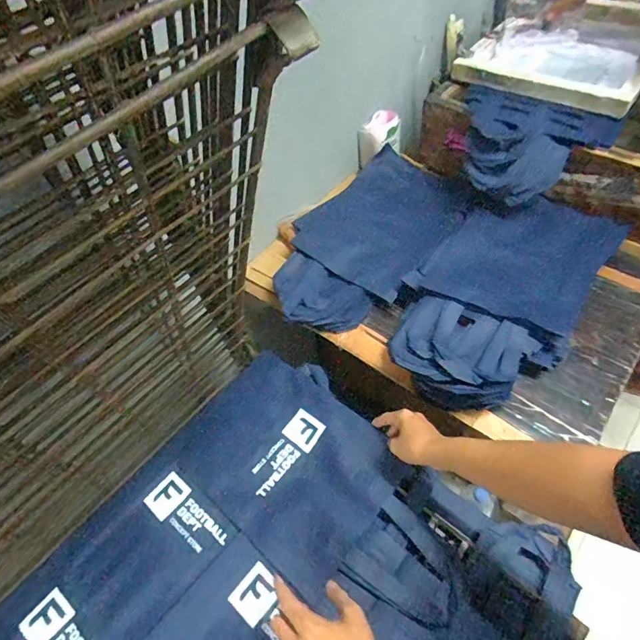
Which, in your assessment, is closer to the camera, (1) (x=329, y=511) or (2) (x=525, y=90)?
(1) (x=329, y=511)

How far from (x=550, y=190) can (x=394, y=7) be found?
635mm

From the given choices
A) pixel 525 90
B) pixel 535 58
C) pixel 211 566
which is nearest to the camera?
pixel 211 566

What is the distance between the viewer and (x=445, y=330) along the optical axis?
0.72 meters

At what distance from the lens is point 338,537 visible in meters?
0.61

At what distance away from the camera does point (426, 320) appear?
73.7cm

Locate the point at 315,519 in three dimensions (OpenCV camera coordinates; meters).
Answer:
(-0.006, 0.296, 0.639)

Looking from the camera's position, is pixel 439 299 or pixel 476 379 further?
pixel 439 299

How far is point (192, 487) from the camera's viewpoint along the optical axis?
69.8 cm

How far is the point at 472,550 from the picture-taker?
59.9 cm

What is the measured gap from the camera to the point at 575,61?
1064mm

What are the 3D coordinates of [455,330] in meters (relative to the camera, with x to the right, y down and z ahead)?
(0.226, 0.017, 0.720)

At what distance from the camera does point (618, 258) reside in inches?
33.79

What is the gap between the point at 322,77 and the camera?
1.25 meters

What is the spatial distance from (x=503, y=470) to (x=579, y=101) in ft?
2.58

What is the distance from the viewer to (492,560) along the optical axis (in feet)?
1.93

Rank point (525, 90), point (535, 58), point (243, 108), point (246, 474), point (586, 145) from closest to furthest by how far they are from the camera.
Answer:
point (243, 108)
point (246, 474)
point (586, 145)
point (525, 90)
point (535, 58)

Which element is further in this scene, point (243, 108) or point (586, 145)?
point (586, 145)

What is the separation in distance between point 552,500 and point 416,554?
24.5 centimetres

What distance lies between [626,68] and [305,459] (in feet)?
3.46

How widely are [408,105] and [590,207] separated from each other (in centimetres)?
57.4

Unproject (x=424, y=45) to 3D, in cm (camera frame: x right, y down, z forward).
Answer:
(27.0, -71.0, 112.9)

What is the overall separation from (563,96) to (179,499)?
1.04 m
